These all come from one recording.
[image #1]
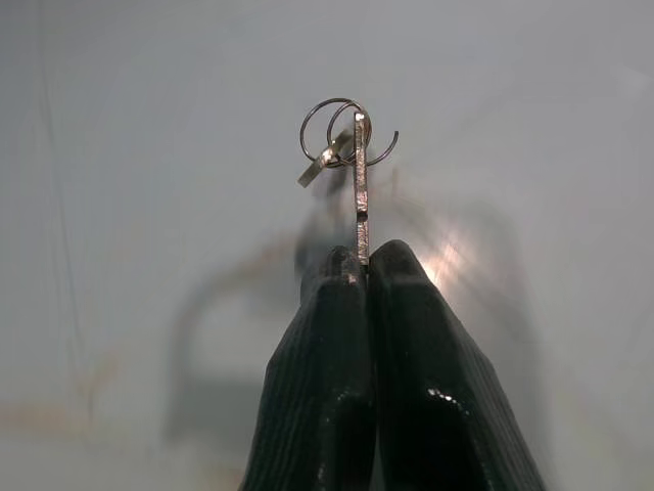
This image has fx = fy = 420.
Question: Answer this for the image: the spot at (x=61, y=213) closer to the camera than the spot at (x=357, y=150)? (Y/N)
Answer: N.

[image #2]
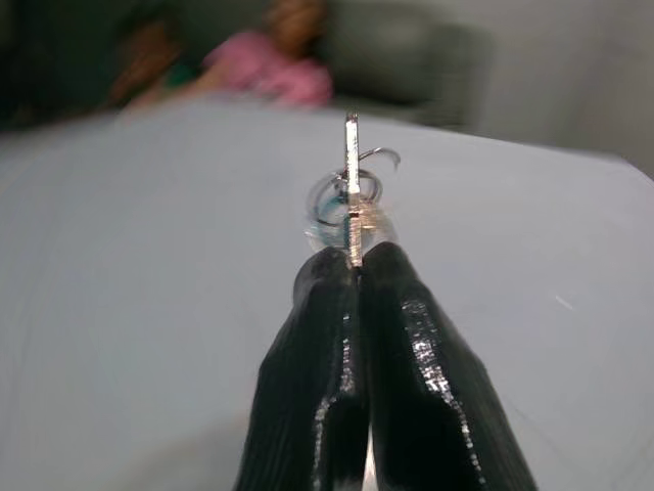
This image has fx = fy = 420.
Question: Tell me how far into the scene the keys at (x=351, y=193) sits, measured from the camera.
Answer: Approx. 0.119 metres.

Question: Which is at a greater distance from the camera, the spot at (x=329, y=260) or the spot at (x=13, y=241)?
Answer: The spot at (x=13, y=241).

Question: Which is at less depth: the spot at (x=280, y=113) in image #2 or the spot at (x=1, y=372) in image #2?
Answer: The spot at (x=1, y=372) in image #2.

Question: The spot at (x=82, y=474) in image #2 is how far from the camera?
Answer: Approx. 0.144 metres.

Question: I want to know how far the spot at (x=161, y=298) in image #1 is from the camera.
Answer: Approx. 0.121 metres.

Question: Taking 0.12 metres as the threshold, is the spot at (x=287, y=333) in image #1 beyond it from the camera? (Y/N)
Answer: N.

